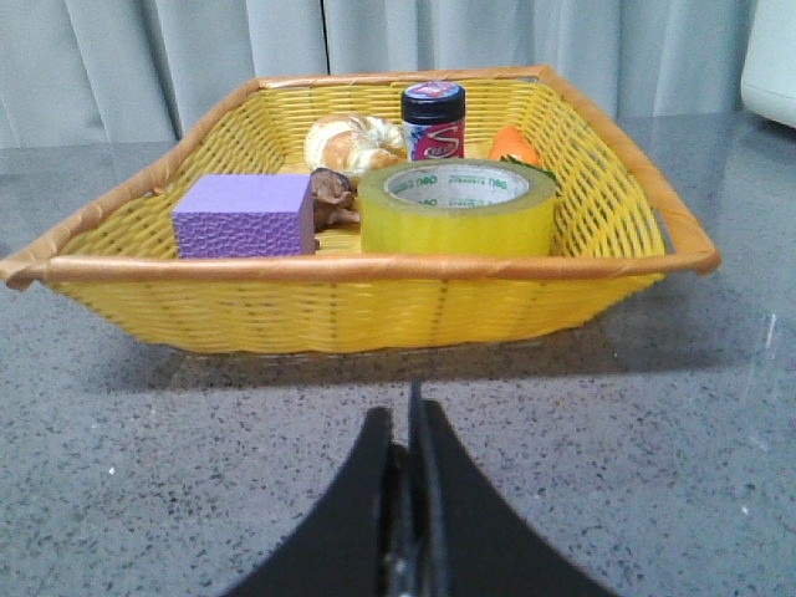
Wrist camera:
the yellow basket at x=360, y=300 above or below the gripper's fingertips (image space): Above.
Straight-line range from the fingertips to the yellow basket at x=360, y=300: 14.5 cm.
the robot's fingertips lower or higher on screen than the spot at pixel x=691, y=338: Lower.
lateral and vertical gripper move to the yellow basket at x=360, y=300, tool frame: Left by 1.8 cm, then down by 2.6 cm.
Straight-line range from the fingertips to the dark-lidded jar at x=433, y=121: 35.7 cm.
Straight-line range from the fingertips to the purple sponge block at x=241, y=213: 20.1 cm.
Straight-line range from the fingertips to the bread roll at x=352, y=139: 39.4 cm.
